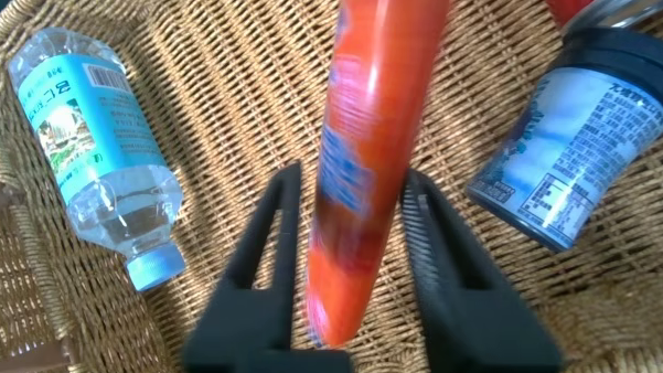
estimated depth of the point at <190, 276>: 0.259 m
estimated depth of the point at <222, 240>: 0.249 m
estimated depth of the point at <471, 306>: 0.075 m
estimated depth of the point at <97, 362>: 0.217 m
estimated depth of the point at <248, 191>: 0.240 m
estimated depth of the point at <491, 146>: 0.192 m
